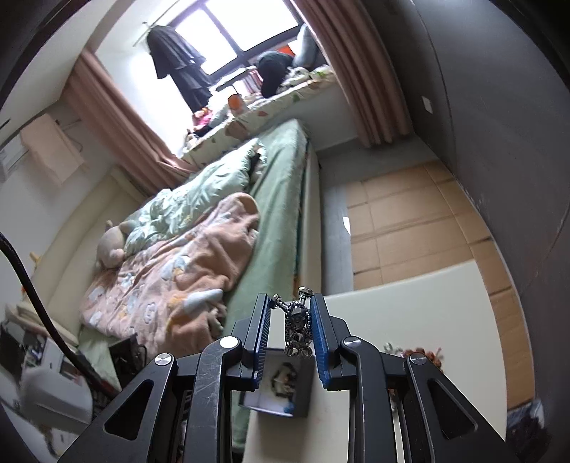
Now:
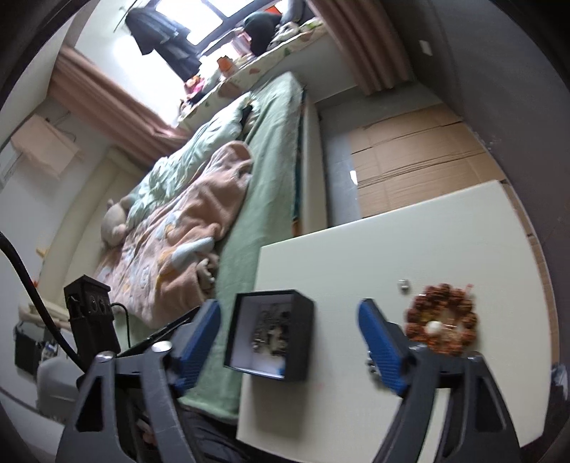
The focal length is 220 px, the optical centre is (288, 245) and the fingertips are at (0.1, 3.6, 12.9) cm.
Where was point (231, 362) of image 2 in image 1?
[244, 400]
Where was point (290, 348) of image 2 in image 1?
[296, 392]
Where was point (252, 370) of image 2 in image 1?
[259, 408]
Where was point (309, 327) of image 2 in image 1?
[311, 375]
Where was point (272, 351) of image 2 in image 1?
[276, 394]
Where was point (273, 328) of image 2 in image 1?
[277, 376]
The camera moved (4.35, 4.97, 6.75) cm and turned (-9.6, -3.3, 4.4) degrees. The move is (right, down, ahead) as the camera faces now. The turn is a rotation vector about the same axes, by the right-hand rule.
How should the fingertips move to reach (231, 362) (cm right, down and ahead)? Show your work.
Same point in image 1: (244, 400)
Lens distortion: significant, but it mostly cancels in the depth
Without the rotation = (244, 400) rotated by (9.6, 3.3, -4.4) degrees = (270, 351)
Shift in x = 270 - 231 = 39 px
Pixels from centre = 270 - 288 = -18 px
Depth = (focal length × move right - pixels from centre × move ahead) / shift = (220 × 4.35 - (-18) × 6.75) / 39 = (957 - (-121.5)) / 39 = 1078.5 / 39 = 27.7 cm
Right of the camera ≈ -8.2 cm
Down from the camera ≈ 16.8 cm
Offset = (right, down, depth) - fingertips = (-8.2, 16.8, 27.7) - (0.1, 3.6, 12.9) = (-8.3, 13.2, 14.8) cm
Would the fingertips close on that exact spot? no
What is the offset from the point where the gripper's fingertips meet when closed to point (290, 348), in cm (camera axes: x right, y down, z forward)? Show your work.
Same point in image 1: (296, 392)
Lens distortion: too large to triangulate
Depth ≈ 23.6 cm
Right of the camera ≈ 0.2 cm
Down from the camera ≈ 12.0 cm
Offset = (right, down, depth) - fingertips = (0.2, 12.0, 23.6) - (0.1, 3.6, 12.9) = (0.1, 8.4, 10.7) cm
Would the fingertips close on that exact spot? no
